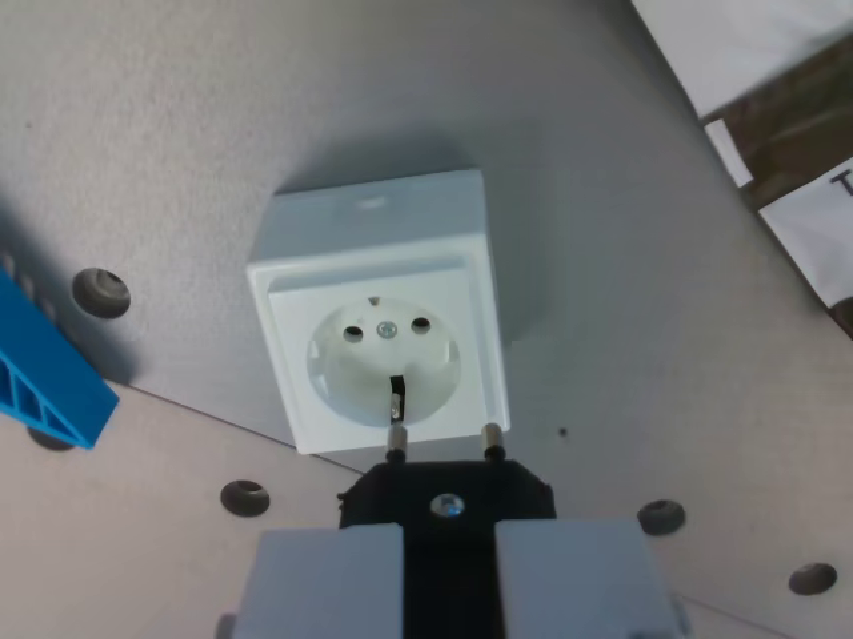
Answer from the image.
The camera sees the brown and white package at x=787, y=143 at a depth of 224 millimeters.
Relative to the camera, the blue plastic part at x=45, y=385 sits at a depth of 239 millimeters.
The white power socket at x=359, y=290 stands 51 millimeters high.
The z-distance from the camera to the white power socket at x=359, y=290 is 198 millimeters.
